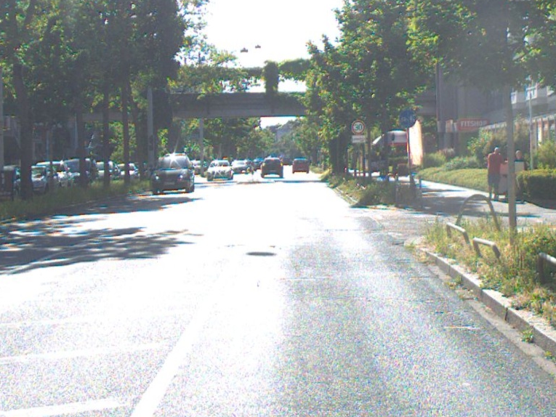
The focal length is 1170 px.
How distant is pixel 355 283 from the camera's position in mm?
14557

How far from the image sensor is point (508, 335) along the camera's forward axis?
10.4 m

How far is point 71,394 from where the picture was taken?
7.93 metres

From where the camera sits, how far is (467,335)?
34.5 ft

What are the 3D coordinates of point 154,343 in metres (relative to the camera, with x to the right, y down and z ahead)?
(-1.03, 1.07, 9.92)

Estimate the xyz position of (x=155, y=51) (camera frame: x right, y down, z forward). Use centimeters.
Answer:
(-580, -704, 5537)

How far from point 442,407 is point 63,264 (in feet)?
35.9

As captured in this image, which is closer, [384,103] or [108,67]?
[384,103]

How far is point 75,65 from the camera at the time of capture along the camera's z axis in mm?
44482

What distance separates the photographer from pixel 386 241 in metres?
21.1

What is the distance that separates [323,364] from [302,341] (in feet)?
3.73

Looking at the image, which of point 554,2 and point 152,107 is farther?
point 152,107

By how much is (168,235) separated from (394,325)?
40.5ft

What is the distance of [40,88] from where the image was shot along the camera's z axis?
149 feet

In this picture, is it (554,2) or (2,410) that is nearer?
(2,410)

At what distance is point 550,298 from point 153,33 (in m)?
45.7

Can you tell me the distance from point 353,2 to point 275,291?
27521mm

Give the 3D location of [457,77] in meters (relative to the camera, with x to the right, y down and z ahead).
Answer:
(2.60, -1.81, 16.82)

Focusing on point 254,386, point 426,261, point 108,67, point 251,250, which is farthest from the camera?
point 108,67

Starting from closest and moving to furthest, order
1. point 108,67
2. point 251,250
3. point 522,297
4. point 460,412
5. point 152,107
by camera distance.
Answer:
point 460,412
point 522,297
point 251,250
point 108,67
point 152,107

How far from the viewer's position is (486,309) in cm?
1225

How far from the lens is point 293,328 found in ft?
35.8

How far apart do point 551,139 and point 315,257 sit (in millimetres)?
27297
